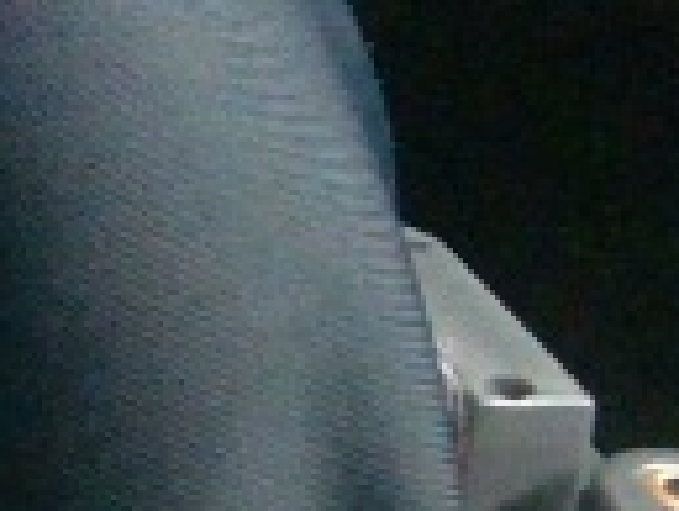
1. Looking at this photo, what's the depth of the surface at (x=297, y=329), in inches?
3.2 inches
2. Looking at this photo, what's the depth of the dark fabric at (x=81, y=165), in inches?
3.2 inches
3. Looking at this photo, what's the depth of the surface at (x=7, y=445), in inches?
3.2 inches
4. Looking at this photo, what's the depth of the surface at (x=65, y=455), in inches?
3.1 inches
5. Looking at this photo, what's the depth of the surface at (x=334, y=81), in inches?
3.7 inches
6. Looking at this photo, what's the depth of the surface at (x=292, y=323), in inches?
3.2 inches
